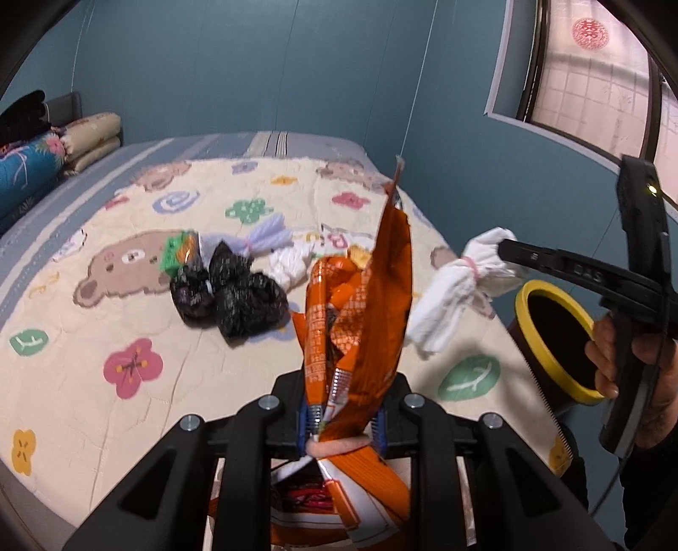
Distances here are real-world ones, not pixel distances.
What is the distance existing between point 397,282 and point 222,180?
0.65 m

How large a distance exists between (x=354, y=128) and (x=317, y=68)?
493mm

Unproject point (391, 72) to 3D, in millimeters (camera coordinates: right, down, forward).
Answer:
(337, -1384, 1220)

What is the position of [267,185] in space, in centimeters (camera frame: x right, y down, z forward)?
(-17.1, -24.4, 57.3)

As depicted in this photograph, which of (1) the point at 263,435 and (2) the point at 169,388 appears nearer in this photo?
(1) the point at 263,435

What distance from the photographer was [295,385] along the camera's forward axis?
0.290ft

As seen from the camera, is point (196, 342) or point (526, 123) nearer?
point (196, 342)

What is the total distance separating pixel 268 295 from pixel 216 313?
2.42 inches

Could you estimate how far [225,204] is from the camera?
1.603ft

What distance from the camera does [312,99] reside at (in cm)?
132.9

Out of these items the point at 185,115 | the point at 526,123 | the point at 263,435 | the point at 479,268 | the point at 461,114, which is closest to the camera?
the point at 263,435

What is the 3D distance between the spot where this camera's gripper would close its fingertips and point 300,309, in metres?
0.20

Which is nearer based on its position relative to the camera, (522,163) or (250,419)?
(250,419)

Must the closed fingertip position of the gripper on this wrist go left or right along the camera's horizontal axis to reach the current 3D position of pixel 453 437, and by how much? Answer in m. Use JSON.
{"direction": "right", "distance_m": 0.035}

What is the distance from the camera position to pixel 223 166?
2.104 feet

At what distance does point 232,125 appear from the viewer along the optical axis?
136.4 cm

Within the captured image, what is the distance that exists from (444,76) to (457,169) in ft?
2.03

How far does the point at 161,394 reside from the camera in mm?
196

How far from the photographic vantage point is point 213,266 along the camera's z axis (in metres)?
0.31

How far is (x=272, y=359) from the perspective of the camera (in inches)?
10.19

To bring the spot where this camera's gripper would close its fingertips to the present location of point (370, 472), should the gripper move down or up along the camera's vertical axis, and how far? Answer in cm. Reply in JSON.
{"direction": "down", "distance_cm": 2.6}

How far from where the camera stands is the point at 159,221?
423 millimetres

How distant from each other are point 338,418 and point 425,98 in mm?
1754

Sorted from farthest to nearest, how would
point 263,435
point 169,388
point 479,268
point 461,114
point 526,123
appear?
point 461,114 → point 526,123 → point 169,388 → point 479,268 → point 263,435

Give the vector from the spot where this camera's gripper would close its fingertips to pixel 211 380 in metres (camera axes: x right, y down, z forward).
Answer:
(-0.127, 0.057, 0.094)

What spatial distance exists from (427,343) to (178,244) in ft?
1.14

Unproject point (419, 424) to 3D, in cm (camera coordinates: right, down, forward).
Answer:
(2.5, 4.2, 7.0)
